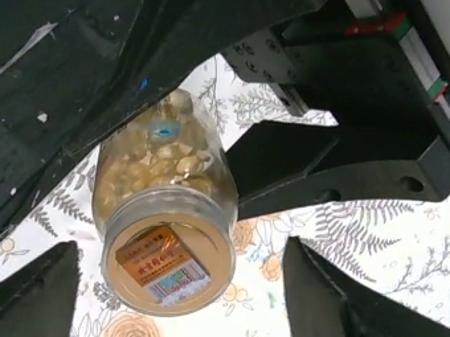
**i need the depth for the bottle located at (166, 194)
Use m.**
Roughly 0.153 m from the viewpoint.

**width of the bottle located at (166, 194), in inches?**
Somewhere near 2.0 in.

